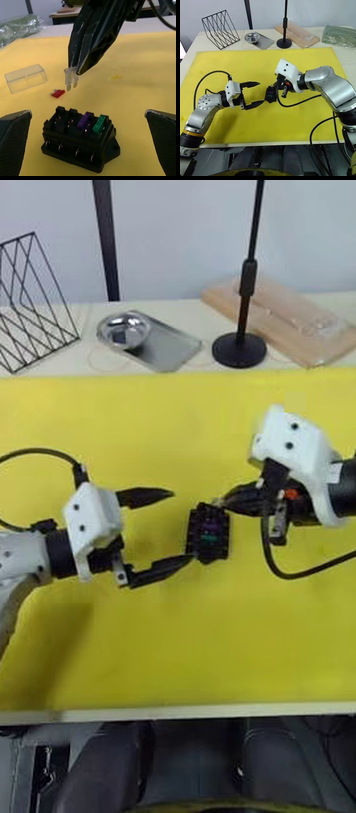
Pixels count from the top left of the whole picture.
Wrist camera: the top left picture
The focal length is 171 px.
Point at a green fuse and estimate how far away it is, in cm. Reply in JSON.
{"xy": [100, 124], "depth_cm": 14.9}
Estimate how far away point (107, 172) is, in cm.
14.7
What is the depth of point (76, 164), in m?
0.158
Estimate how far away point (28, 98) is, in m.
0.271
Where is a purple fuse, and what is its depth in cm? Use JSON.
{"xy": [84, 120], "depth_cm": 15.5}
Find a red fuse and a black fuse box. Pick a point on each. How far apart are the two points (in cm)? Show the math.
Red fuse: at (58, 93), depth ≈ 26.1 cm
Black fuse box: at (79, 140), depth ≈ 14.8 cm
Offset in the image plane ≈ 5.5 cm
Depth offset = 26.1 - 14.8 = 11.3 cm
Straight-line distance = √(offset in the image plane² + depth offset²) = √(5.5² + 11.3²) = 12.6 cm
